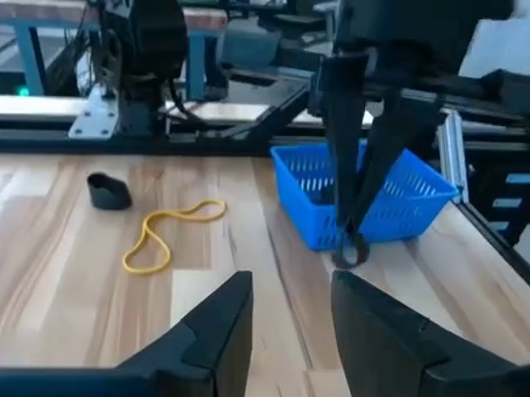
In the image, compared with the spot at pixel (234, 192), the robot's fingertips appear lower.
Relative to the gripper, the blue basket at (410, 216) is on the right.
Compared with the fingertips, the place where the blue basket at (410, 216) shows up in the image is higher.
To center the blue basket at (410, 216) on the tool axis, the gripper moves 12.9 centimetres right and 6.5 centimetres down.
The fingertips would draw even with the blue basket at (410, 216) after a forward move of 25.0 centimetres.
